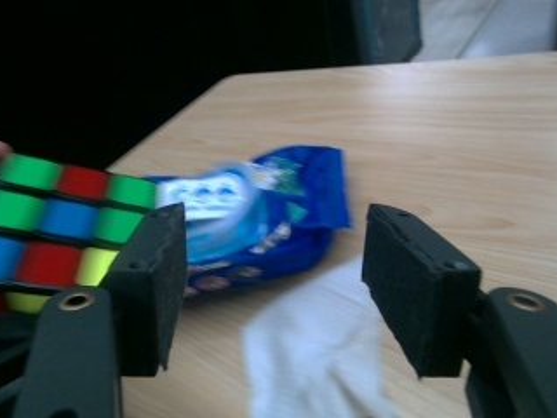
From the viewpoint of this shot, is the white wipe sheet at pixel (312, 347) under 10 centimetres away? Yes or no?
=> no
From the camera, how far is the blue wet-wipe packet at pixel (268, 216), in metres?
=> 0.280 metres
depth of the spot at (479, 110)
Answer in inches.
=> 13.9 inches
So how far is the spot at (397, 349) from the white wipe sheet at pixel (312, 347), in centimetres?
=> 4.7 centimetres
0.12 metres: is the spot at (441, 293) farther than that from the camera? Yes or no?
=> no
